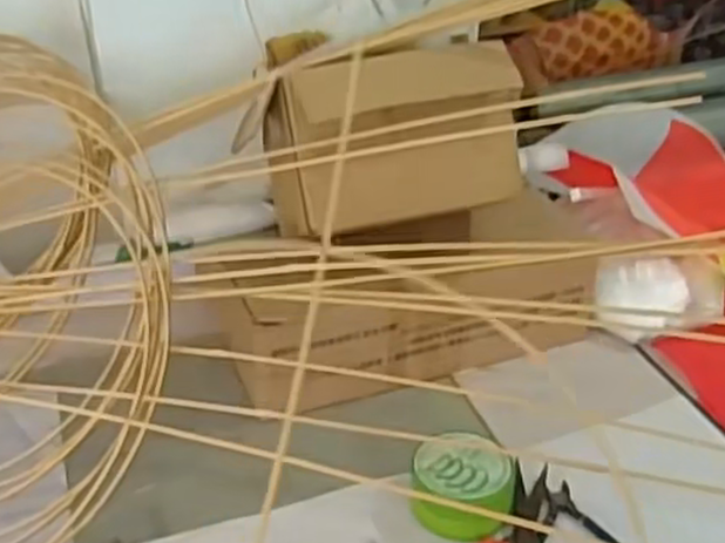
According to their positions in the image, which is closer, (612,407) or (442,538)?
(442,538)

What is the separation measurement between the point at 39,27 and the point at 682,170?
106.2 centimetres

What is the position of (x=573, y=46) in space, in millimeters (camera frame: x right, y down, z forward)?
(443, -478, 1931)

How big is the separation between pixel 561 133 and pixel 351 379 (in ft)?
2.282

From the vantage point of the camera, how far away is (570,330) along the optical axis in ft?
3.775

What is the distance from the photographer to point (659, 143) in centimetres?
149.9

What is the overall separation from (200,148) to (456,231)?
41.5 cm

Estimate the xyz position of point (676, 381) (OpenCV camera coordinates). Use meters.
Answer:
(0.374, 0.133, 1.102)

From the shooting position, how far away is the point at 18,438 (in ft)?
3.302

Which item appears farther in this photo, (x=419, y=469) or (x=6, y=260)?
(x=6, y=260)

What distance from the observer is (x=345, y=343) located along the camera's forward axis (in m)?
1.006

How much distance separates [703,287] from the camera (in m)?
1.164

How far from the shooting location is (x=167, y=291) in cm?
89.2

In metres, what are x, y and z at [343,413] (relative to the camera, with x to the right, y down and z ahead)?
(-0.024, 0.167, 1.036)

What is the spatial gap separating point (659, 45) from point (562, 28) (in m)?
0.254

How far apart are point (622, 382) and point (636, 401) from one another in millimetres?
29

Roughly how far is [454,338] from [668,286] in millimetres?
295

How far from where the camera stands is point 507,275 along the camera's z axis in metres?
1.070

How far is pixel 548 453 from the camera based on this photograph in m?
0.961

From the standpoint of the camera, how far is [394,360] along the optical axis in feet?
3.445
